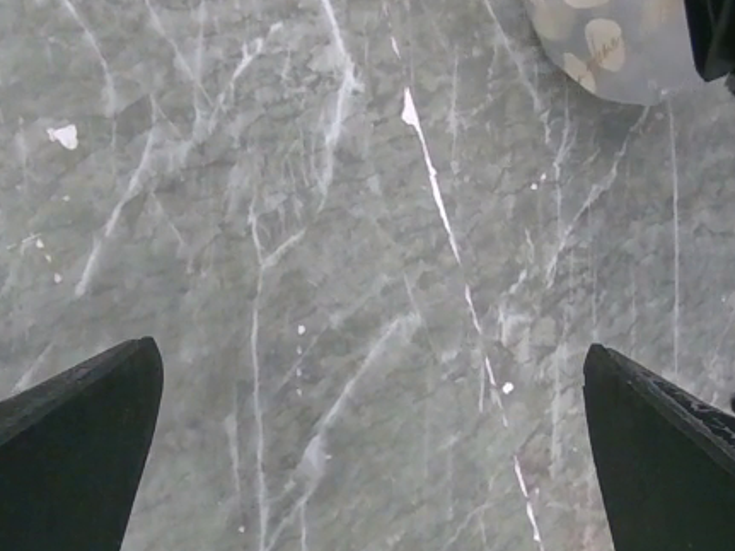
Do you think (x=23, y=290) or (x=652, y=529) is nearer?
(x=652, y=529)

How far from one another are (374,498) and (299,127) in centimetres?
19.0

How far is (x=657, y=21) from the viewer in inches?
16.95

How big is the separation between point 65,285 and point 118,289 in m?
0.021

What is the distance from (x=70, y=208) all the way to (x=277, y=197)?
0.308ft

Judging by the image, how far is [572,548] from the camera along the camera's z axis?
0.418 m

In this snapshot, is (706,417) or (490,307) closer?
(706,417)

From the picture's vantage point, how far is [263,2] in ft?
1.226

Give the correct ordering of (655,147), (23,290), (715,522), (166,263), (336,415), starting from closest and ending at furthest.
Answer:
(715,522) → (23,290) → (166,263) → (336,415) → (655,147)

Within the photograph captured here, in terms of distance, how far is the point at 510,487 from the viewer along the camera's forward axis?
1.327 feet

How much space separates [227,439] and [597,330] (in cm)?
23.7

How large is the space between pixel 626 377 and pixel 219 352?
0.247 meters

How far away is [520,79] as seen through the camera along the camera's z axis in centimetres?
44.7

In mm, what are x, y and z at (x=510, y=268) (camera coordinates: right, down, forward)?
(84, -4, 424)

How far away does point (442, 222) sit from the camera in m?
0.406

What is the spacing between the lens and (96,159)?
327mm

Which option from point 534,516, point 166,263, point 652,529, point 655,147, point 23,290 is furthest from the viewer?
point 655,147

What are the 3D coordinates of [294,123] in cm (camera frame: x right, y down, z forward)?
(-3.6, -7.6, 37.3)

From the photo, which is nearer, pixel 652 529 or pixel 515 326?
pixel 652 529

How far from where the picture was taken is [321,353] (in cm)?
36.3

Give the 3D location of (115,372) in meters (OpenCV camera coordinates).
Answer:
(-0.043, 0.017, 0.128)

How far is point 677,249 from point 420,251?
206 millimetres

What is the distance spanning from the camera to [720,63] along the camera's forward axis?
291 mm
